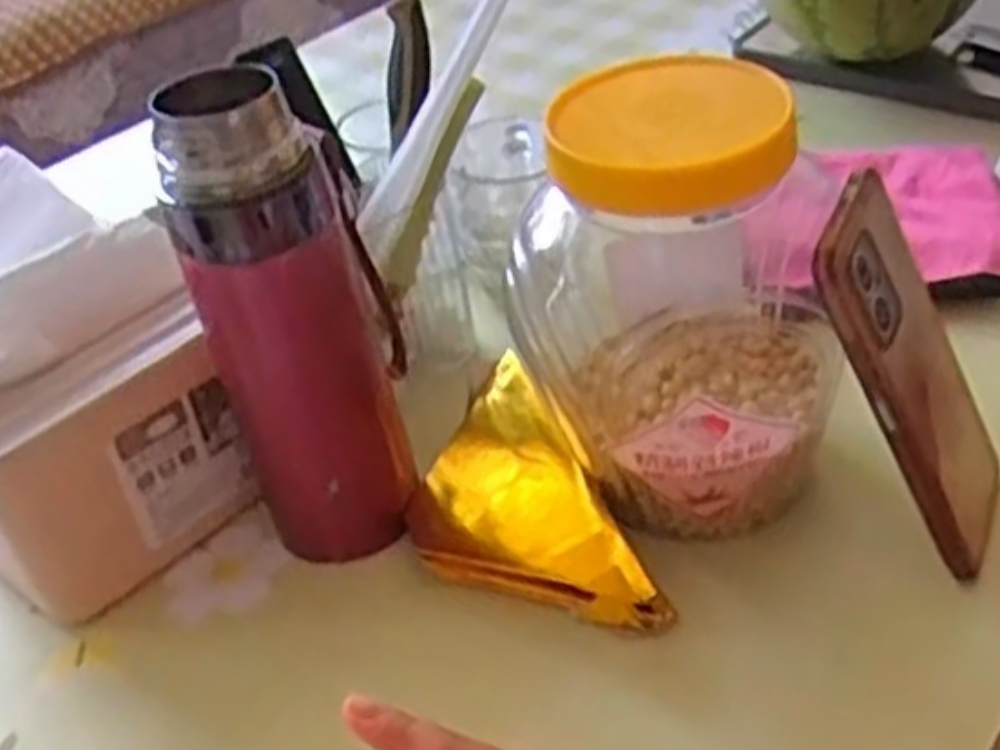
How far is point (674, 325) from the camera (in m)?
0.443
